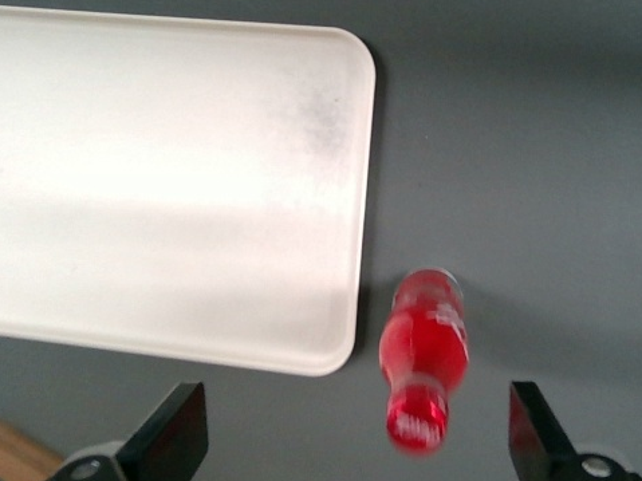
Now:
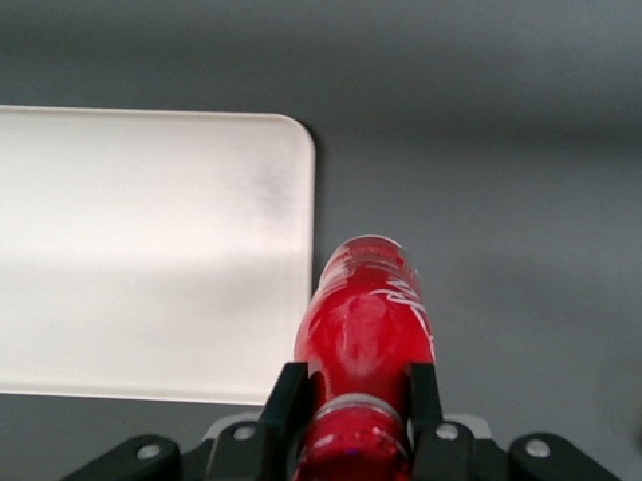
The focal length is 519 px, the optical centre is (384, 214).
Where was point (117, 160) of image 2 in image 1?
[144, 78]
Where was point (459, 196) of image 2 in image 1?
[551, 140]
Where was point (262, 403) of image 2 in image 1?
[301, 370]
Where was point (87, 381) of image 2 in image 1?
[109, 330]
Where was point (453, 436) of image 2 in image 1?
on the gripper
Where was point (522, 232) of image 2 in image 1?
[627, 189]
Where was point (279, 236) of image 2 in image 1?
[330, 178]
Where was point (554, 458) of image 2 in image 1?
on the gripper
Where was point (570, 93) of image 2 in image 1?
out of view
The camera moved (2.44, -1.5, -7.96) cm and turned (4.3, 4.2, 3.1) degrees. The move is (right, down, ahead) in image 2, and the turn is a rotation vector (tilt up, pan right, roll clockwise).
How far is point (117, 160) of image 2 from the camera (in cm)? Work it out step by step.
In image 1: (144, 78)
Lens distortion: small
With the camera's turn undone = (144, 78) rotated by (-4.3, -4.2, -3.1) degrees = (94, 129)
Shift in y = 129 - 160 = -31 px
Pixels from centre = 129 - 214 = -85 px
Depth = (focal length * move down - pixels from centre * move ahead) / shift = (519 * (-1.5) - (-85) * (-7.96)) / (-31) = (-778.5 - 676.6) / (-31) = -1455.1 / (-31) = 46.9 cm
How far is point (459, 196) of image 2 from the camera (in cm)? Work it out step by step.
In image 1: (551, 140)
Lens distortion: small
With the camera's turn undone = (551, 140) rotated by (-4.3, -4.2, -3.1) degrees = (506, 173)
Shift in x = 506 - 459 = 47 px
Pixels from centre = 506 - 384 = 122 px
Depth = (focal length * move right - pixels from centre * move ahead) / shift = (519 * 2.44 - 122 * (-7.96)) / 47 = (1266.36 - (-971.12)) / 47 = 2237.48 / 47 = 47.6 cm
